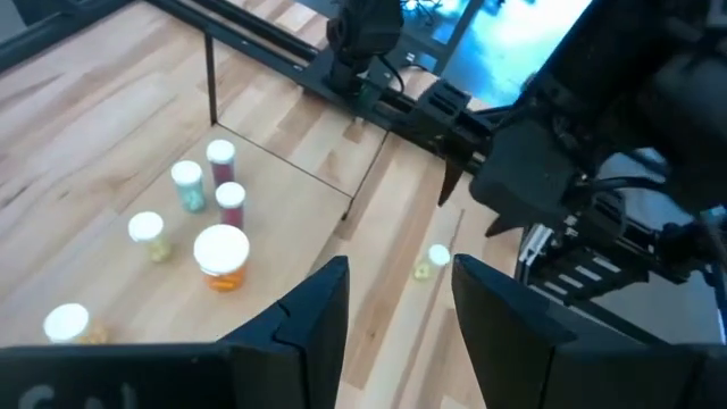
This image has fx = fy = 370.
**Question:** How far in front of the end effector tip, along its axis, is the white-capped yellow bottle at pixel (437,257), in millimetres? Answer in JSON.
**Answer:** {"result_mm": 291}

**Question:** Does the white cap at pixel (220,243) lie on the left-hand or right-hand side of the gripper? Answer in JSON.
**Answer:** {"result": "left"}

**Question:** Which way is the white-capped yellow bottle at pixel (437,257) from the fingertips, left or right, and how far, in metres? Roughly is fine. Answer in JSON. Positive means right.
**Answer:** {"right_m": 0.07}

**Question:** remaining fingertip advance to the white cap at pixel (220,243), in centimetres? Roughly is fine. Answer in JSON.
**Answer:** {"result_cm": 20}

